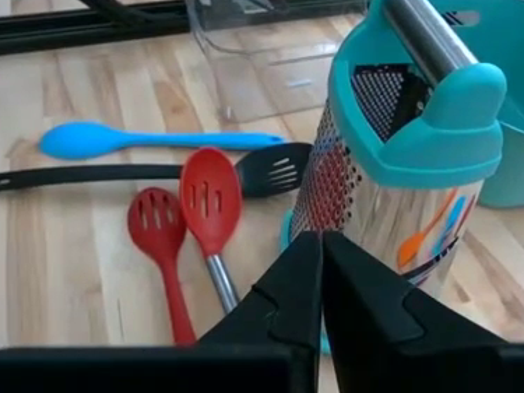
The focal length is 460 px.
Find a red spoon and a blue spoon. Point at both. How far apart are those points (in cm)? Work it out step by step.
Red spoon: at (157, 227), depth ≈ 42.9 cm
Blue spoon: at (76, 140), depth ≈ 49.5 cm
Offset across the image ≈ 13.8 cm
Depth offset = 49.5 − 42.9 = 6.6 cm
Straight-line distance = √(offset across the image² + depth offset²) = √(13.8² + 6.6²) = 15.3 cm
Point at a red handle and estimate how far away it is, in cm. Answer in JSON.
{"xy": [182, 326], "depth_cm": 36.7}
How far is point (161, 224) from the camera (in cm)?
43.0
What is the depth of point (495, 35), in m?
0.616
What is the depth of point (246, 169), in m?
0.482
